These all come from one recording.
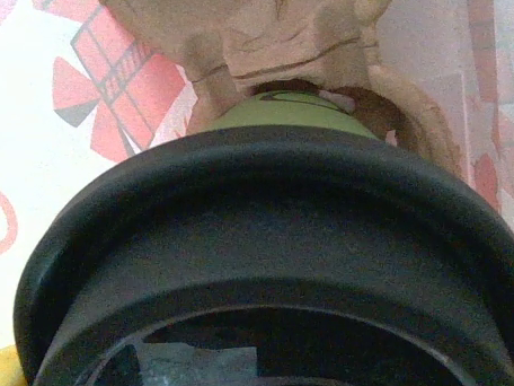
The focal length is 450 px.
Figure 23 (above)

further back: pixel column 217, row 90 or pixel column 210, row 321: Pixel column 217, row 90
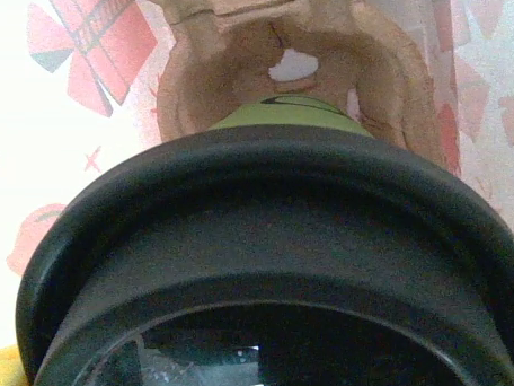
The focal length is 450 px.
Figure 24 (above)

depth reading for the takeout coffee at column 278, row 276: 5.3 cm
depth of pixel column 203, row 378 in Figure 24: 6.8 cm
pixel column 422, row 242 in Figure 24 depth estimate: 6.4 cm
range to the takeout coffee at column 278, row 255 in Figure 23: 6.2 cm
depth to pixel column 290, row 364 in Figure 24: 6.7 cm
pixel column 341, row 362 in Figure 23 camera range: 7.4 cm
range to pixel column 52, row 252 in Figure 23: 7.7 cm
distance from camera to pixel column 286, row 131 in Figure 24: 6.6 cm
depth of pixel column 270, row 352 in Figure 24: 6.7 cm
